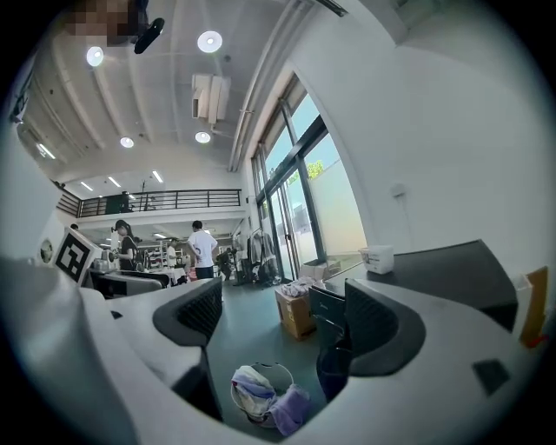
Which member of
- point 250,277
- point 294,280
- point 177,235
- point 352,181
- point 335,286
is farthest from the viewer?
point 177,235

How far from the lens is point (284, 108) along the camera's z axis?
2.569 m

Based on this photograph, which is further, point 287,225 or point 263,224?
point 263,224

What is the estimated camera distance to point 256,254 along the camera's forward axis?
329.6cm

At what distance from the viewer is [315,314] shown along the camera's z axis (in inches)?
16.77

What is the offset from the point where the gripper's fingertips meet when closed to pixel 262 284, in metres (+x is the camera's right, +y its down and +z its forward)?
(-0.488, 1.737, 3.202)

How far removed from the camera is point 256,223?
445.5cm

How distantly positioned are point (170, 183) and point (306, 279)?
5.810 meters

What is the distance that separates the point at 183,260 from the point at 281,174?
195.62 inches

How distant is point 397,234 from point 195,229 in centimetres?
311.6

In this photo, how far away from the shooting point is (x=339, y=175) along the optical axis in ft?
5.112

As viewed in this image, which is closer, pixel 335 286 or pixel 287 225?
pixel 335 286

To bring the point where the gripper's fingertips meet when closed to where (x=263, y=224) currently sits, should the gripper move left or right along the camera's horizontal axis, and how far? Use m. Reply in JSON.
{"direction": "left", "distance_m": 0.567}

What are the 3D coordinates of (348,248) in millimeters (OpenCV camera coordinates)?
(854, 374, 1527)

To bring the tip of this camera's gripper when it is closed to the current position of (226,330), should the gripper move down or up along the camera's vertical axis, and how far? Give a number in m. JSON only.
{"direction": "down", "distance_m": 1.399}

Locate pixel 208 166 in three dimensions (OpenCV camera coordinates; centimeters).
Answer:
(-313.8, -224.1, 500.0)

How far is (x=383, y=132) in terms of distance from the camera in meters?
0.770

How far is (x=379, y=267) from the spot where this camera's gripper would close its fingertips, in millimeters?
468

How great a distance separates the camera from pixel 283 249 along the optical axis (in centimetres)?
318.9

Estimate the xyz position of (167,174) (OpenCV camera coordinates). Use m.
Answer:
(-4.567, -1.777, 4.137)

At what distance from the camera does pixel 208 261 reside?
91.18 inches

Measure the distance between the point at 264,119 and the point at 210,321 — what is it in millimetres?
4406

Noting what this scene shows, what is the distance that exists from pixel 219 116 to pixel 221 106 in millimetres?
389

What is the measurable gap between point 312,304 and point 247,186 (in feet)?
15.523

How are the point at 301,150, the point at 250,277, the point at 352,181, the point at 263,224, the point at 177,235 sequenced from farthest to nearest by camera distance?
the point at 177,235
the point at 263,224
the point at 250,277
the point at 301,150
the point at 352,181

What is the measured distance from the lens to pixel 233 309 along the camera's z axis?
197.7cm

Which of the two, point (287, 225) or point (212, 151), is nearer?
point (287, 225)
